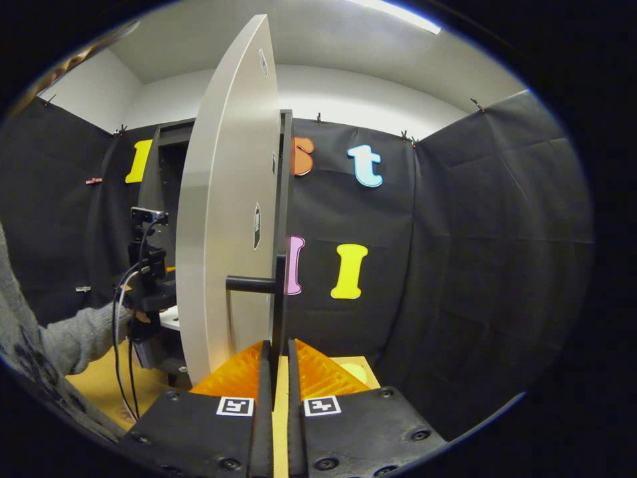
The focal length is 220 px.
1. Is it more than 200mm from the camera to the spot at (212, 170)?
No
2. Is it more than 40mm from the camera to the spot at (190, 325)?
Yes
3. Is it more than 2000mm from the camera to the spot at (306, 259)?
No
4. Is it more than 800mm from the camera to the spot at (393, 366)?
Yes
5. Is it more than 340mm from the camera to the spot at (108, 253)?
Yes
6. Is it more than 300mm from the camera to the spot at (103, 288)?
Yes
